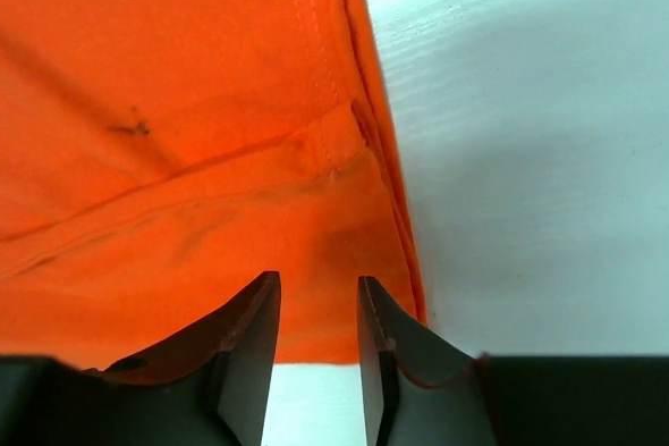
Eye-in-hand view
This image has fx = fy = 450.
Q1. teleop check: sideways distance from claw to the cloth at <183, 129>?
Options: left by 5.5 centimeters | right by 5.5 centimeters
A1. left by 5.5 centimeters

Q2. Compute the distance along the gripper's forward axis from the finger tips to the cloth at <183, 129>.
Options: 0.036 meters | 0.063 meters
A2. 0.063 meters

